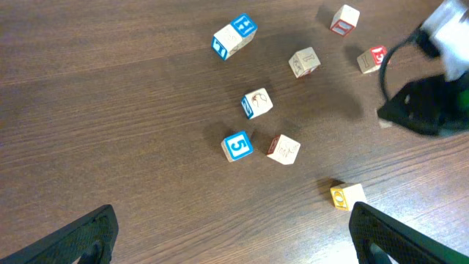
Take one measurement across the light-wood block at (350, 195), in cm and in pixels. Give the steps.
Real size ~ 4.2 cm
Edges: (333, 201), (363, 192)
Apparent size = sqrt((363 - 333)**2 + (201 - 192)**2) = 31 px
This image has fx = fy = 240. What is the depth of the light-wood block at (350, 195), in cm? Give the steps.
Distance from the camera = focal length * real size / apparent size = 240 * 4.2 / 31 = 32.5 cm
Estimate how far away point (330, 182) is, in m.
0.354
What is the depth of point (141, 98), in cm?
32.6
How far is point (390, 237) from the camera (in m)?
0.071
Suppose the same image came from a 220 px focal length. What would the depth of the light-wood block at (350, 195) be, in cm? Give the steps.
Distance from the camera = focal length * real size / apparent size = 220 * 4.2 / 31 = 29.8 cm
